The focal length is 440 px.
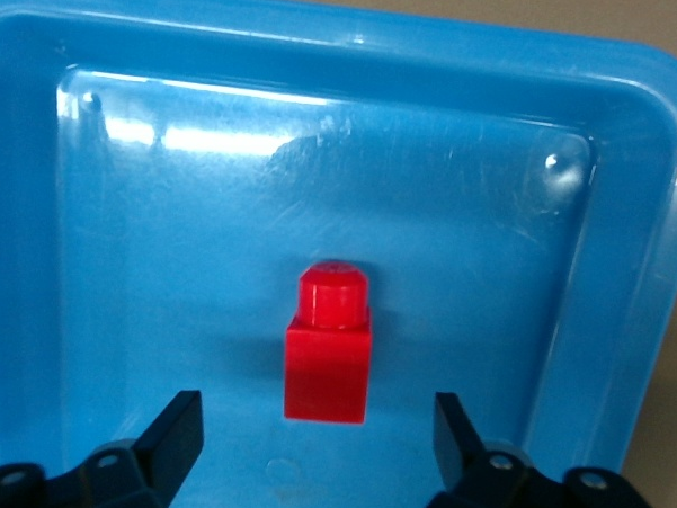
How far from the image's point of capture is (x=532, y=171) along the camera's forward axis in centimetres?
16.7

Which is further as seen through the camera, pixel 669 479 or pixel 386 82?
pixel 669 479

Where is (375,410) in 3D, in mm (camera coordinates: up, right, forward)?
(-70, 17, 194)

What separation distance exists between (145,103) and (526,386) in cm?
19.6

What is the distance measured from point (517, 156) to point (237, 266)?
119 mm

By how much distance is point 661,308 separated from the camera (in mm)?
150

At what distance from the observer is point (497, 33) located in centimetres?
12.9

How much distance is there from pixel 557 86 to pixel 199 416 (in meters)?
0.163

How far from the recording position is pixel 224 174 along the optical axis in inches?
6.82

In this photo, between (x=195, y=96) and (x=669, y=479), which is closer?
(x=195, y=96)

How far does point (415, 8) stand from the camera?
0.156 meters

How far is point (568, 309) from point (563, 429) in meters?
0.050

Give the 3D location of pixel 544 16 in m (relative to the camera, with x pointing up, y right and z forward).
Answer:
(0.084, 0.073, 0.153)

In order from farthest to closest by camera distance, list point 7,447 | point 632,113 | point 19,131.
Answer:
point 7,447 → point 19,131 → point 632,113

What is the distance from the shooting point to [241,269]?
0.182 meters

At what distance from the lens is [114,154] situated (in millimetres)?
174

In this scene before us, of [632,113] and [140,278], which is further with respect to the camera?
[140,278]

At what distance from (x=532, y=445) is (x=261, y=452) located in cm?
12.2

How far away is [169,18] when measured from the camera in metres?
0.134

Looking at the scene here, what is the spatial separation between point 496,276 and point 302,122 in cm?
9.9

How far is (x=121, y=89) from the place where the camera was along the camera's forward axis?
6.63 inches

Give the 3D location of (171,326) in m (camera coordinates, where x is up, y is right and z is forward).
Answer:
(-0.031, -0.072, 0.189)

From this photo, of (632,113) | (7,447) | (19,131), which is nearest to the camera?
(632,113)
